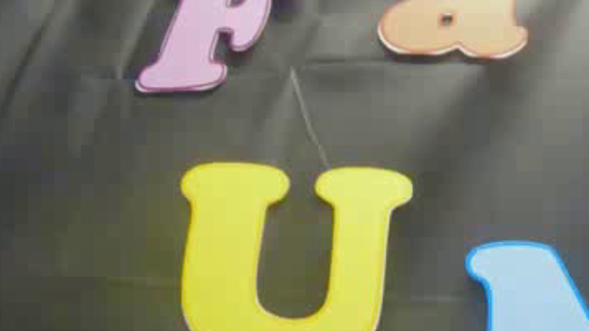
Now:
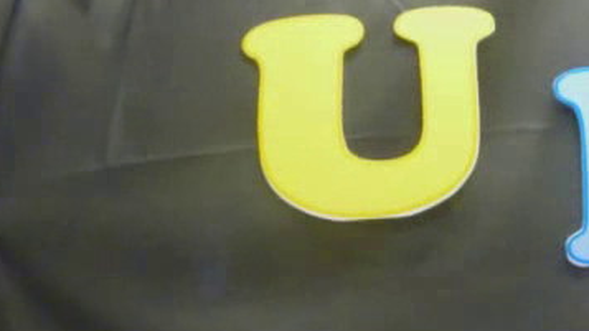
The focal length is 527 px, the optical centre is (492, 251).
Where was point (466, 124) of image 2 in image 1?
[369, 293]
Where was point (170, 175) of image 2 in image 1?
[109, 293]
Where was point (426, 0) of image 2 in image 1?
[351, 159]
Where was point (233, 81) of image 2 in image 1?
[171, 216]
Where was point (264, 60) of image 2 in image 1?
[197, 202]
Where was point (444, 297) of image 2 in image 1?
out of view
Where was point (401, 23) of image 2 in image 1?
[323, 183]
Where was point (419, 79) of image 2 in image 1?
[332, 243]
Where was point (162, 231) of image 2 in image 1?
out of view
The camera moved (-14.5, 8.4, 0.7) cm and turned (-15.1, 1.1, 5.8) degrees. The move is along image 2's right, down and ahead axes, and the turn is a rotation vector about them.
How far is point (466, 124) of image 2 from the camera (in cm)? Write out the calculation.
In image 1: (369, 293)
Lens distortion: too large to triangulate
Depth by eye ≈ 69.4 cm
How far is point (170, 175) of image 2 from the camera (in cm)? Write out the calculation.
In image 1: (109, 293)
Lens distortion: too large to triangulate
Depth by eye ≈ 64.3 cm
